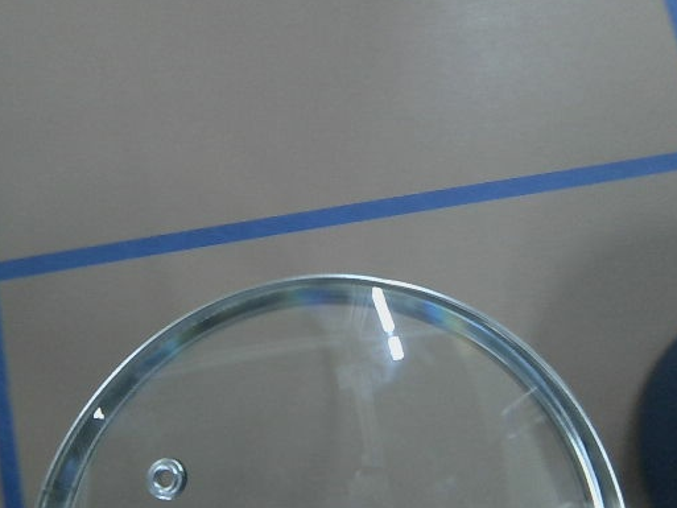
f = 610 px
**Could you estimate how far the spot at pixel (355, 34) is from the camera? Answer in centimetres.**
36.1

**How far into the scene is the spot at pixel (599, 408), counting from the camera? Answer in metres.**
0.334

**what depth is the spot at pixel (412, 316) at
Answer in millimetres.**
237

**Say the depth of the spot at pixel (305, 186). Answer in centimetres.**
34.3

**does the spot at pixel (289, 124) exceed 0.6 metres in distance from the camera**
No

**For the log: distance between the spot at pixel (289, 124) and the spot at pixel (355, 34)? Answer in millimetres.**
66

